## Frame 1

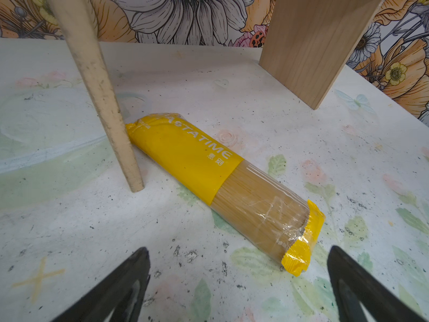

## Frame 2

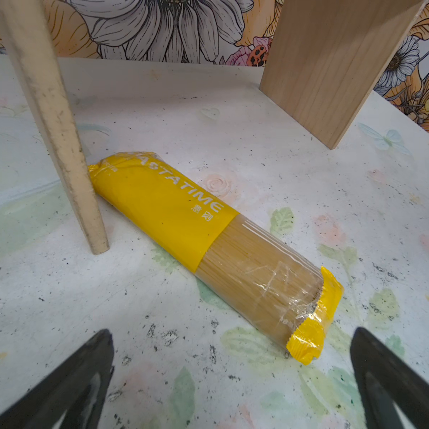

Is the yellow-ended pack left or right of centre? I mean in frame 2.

Right.

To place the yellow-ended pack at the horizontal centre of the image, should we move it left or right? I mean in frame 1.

Left.

